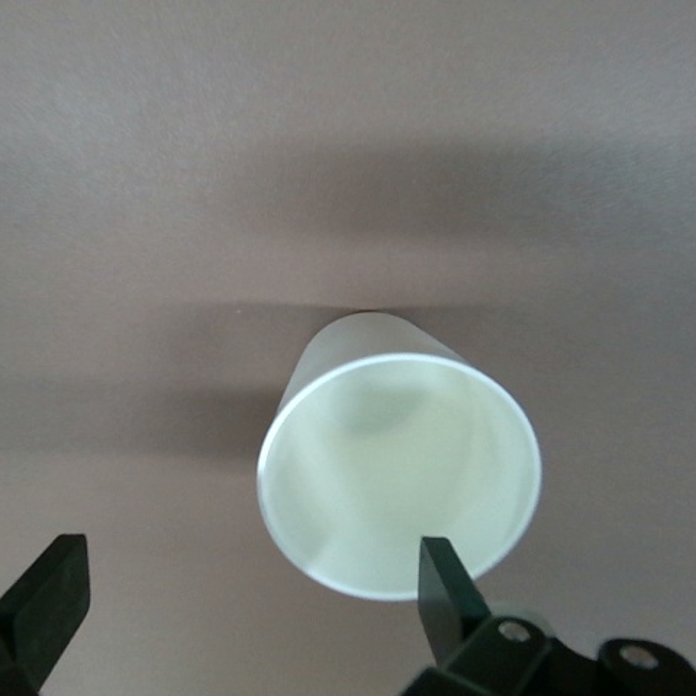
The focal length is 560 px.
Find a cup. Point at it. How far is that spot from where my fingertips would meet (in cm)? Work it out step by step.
Where the fingertips would meet: at (253, 566), depth ≈ 16.4 cm
Cup: at (395, 445), depth ≈ 22.6 cm
Forward = object depth - fingertip depth = 22.6 - 16.4 = 6.2 cm
Right of the fingertips ≈ 5.3 cm
Down from the fingertips ≈ -2.6 cm
Total distance = sqrt(forward^2 + right^2 + down^2) = sqrt(6.2^2 + 5.3^2 + (-2.6)^2) = 8.6 cm
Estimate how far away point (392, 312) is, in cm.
21.8
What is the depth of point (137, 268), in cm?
21.5
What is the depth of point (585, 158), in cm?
19.8
